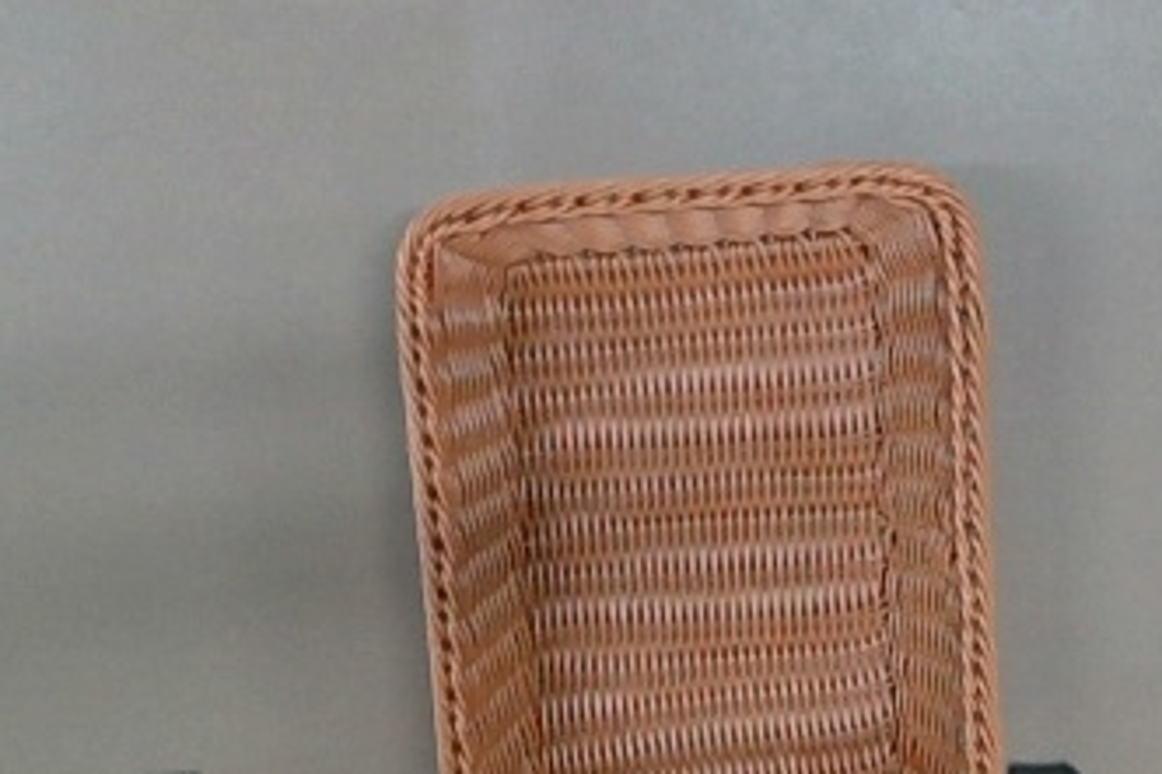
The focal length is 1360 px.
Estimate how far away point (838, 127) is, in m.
0.61
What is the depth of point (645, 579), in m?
0.63
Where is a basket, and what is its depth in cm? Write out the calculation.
Location: (694, 397)
Opposite edges: (425, 580), (984, 538)
Apparent size = √((984 − 425)² + (580 − 538)²) = 561 px
Physical size ≈ 23.8 cm
Depth = focal length × physical size / apparent size = 1360 × 23.8 / 561 = 57.7 cm
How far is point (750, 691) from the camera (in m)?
0.64
